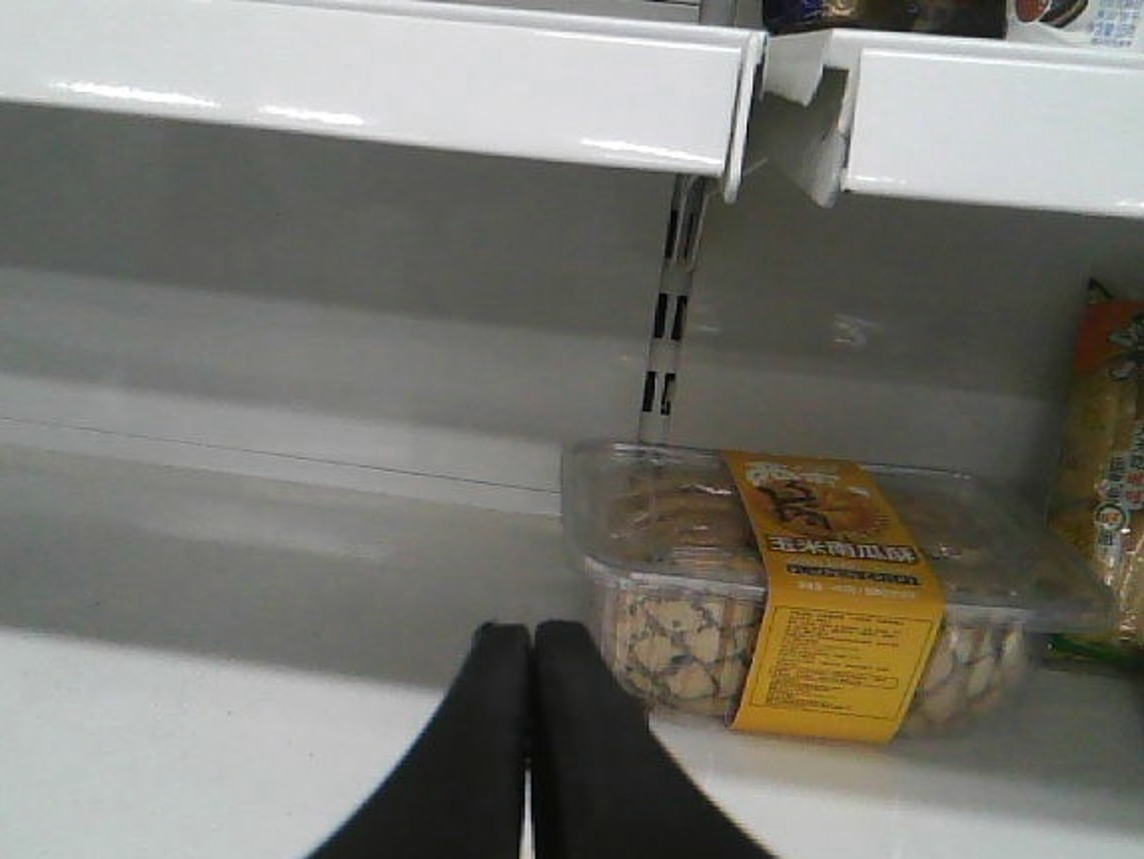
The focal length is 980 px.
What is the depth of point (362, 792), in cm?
40.8
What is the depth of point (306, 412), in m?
0.653
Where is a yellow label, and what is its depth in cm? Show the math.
Pixel: (823, 590)
Opposite edges: (766, 597), (942, 596)
Size in pixels = √((942 - 766)² + (597 - 596)²) = 176 px
Physical size ≈ 7.2 cm
Distance from the camera = focal length × physical size / size in pixels = 980 × 7.2 / 176 = 40.1 cm
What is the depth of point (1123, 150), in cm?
19.1
